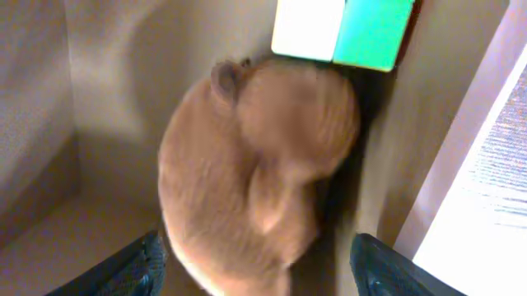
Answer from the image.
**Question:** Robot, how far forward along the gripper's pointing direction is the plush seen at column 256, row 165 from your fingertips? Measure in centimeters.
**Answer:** Approximately 2.4 centimeters

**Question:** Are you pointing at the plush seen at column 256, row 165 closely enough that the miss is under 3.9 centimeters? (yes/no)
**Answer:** Yes

